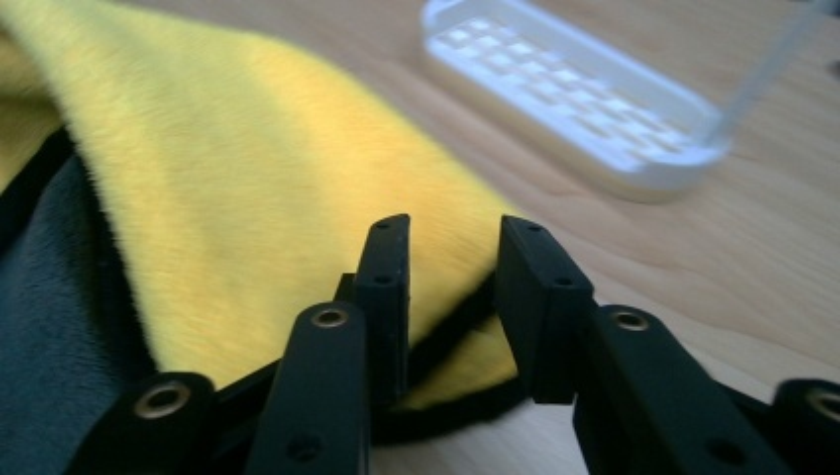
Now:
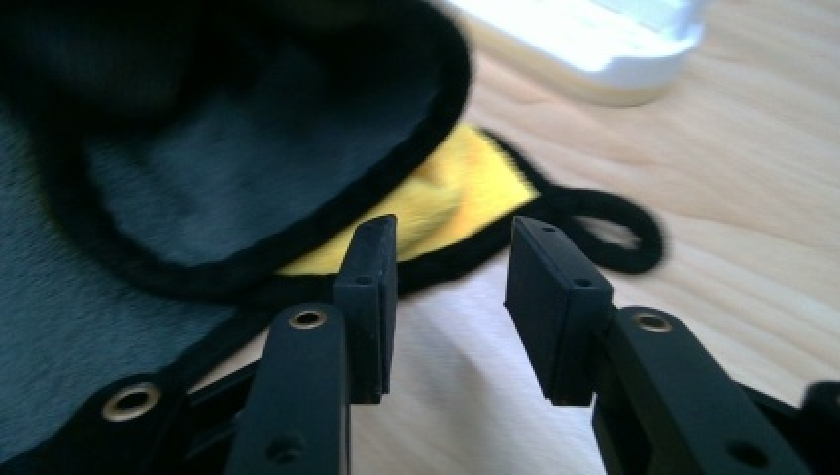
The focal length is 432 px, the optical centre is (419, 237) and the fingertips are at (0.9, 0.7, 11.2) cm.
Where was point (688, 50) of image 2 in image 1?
[714, 159]
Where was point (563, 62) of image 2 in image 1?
[595, 159]
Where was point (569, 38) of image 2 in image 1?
[601, 133]
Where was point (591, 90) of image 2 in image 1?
[621, 187]
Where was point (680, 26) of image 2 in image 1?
[707, 136]
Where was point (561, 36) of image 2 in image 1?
[593, 131]
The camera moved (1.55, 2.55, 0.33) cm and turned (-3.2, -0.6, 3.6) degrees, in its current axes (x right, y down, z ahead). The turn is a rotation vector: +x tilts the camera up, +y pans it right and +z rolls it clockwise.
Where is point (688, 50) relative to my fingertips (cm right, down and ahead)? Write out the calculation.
Match in image 1: (714, 159)
Lens distortion: small
With the camera's turn undone = (714, 159) rotated by (3.2, 0.6, -3.6) degrees = (718, 114)
Parallax in y = 114 - 50 = 64 px
Pixels from centre = 114 - 237 = -123 px
Depth = (focal length · move down - pixels from centre · move ahead) / parallax = (432 · 2.55 - (-123) · 0.33) / 64 = (1101.6 - (-40.59)) / 64 = 1142.19 / 64 = 17.8 cm
Right of the camera ≈ 11.2 cm
Down from the camera ≈ -7.8 cm
Offset = (right, down, depth) - fingertips = (11.2, -7.8, 17.8) - (0.9, 0.7, 11.2) = (10.3, -8.5, 6.6) cm
Is that point where the fingertips would close? no
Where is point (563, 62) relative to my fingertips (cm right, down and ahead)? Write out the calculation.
Match in image 1: (595, 159)
Lens distortion: small
With the camera's turn undone = (595, 159) rotated by (3.2, 0.6, -3.6) degrees = (596, 122)
Parallax in y = 122 - 62 = 60 px
Pixels from centre = 122 - 237 = -115 px
Depth = (focal length · move down - pixels from centre · move ahead) / parallax = (432 · 2.55 - (-115) · 0.33) / 60 = (1101.6 - (-37.95)) / 60 = 1139.55 / 60 = 19.0 cm
Right of the camera = (x - centre x) · depth / focal length = (563 - 419) · 19.0 / 432 = 6.3 cm
Down from the camera = (y - centre y) · depth / focal length = (62 - 237) · 19.0 / 432 = -7.7 cm
Offset = (right, down, depth) - fingertips = (6.3, -7.7, 19.0) - (0.9, 0.7, 11.2) = (5.4, -8.4, 7.8) cm
Is that point where the fingertips would close? no
